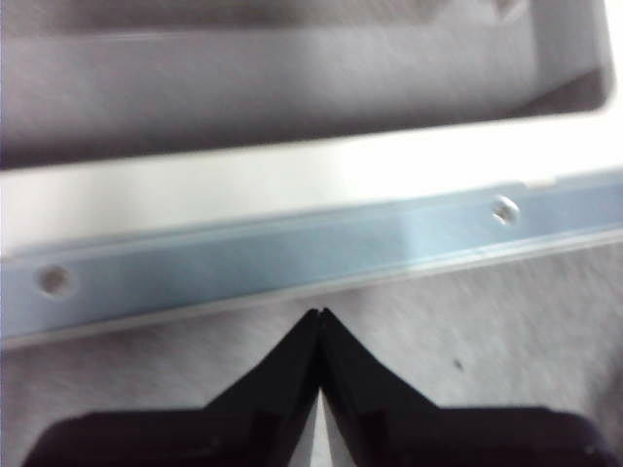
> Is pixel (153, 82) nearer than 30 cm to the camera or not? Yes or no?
Yes
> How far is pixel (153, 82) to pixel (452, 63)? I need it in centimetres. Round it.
12 cm
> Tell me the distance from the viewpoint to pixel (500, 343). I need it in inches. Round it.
7 in
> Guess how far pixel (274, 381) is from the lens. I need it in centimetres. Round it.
9 cm
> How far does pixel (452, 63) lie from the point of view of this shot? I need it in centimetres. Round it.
19 cm
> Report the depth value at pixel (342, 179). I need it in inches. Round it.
5 in
